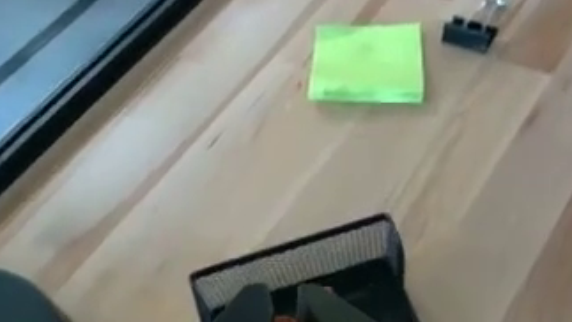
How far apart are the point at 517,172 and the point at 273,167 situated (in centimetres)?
14.8

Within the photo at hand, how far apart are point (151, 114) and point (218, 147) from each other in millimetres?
66

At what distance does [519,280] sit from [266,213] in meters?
0.147

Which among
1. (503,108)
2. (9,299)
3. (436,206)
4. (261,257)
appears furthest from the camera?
(503,108)

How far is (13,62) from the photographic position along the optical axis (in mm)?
1957

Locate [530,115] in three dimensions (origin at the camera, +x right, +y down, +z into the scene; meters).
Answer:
(0.153, -0.028, 0.378)

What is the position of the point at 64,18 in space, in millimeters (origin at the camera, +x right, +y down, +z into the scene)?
(-807, -516, 2078)

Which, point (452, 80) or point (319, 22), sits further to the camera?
point (319, 22)

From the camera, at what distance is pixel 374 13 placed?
0.458 m

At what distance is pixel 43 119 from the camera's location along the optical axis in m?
0.411

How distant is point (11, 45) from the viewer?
202.5 cm

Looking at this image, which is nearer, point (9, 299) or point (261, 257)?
point (261, 257)

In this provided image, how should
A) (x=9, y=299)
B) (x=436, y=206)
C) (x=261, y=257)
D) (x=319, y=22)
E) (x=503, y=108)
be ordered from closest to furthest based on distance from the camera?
1. (x=261, y=257)
2. (x=9, y=299)
3. (x=436, y=206)
4. (x=503, y=108)
5. (x=319, y=22)

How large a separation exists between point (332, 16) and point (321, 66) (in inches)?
2.39

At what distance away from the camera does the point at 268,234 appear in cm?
34.6

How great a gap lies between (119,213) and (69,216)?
0.035m

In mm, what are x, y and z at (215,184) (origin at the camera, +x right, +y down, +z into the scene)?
(-47, 16, 374)

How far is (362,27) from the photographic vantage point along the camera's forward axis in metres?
0.444

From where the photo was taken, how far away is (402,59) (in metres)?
0.415

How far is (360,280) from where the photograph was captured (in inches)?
12.35

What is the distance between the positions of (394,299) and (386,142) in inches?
4.42

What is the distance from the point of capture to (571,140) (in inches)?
14.25

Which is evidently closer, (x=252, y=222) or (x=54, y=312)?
(x=54, y=312)
